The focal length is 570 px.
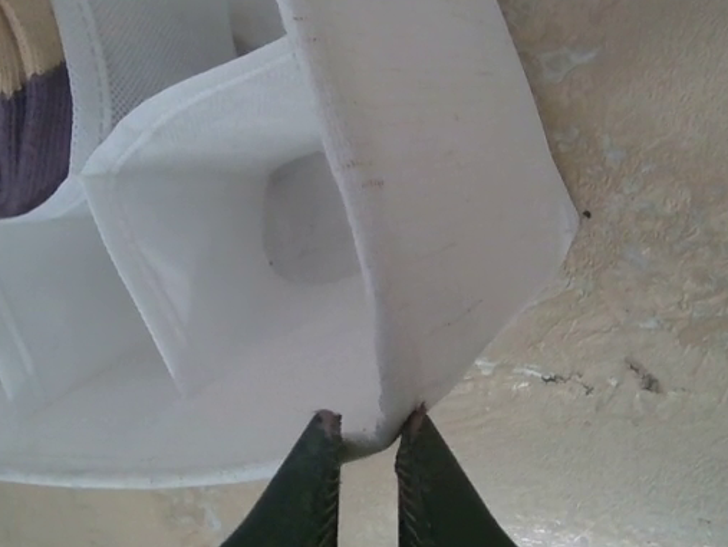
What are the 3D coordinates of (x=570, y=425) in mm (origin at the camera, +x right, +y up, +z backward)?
(65, -48, -180)

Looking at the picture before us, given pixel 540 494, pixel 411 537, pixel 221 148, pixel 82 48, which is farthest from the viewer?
pixel 540 494

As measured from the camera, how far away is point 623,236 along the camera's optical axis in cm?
16.0

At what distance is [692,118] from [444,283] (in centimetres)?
9.5

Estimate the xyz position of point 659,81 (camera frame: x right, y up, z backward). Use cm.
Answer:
(7.9, 5.1, -14.8)

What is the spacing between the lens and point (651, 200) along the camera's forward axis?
155 mm

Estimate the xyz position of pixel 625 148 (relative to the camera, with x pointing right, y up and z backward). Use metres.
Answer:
(0.073, 0.035, -0.155)

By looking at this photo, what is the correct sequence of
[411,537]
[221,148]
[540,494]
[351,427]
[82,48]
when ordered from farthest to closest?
1. [540,494]
2. [221,148]
3. [82,48]
4. [351,427]
5. [411,537]

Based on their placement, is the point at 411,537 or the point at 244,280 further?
the point at 244,280

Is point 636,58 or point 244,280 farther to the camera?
point 244,280

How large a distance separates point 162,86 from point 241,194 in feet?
0.15

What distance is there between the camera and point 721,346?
15.4 centimetres

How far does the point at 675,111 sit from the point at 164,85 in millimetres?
139

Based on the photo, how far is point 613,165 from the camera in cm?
15.8

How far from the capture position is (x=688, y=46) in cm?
14.3

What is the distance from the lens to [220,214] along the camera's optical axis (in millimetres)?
183

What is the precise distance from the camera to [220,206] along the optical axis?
183 mm

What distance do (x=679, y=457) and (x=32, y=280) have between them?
8.70 inches

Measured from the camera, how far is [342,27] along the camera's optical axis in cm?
9.3

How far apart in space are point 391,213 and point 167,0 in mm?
121

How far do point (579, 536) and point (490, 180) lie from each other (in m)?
0.13

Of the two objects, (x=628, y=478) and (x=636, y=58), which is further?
(x=628, y=478)

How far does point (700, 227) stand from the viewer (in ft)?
0.49
